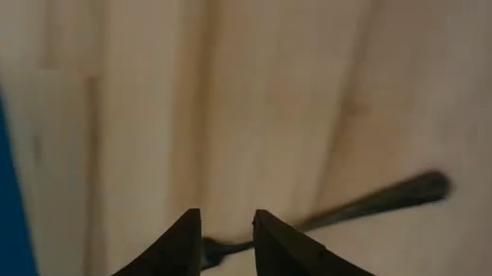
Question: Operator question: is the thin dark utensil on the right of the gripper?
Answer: Yes.

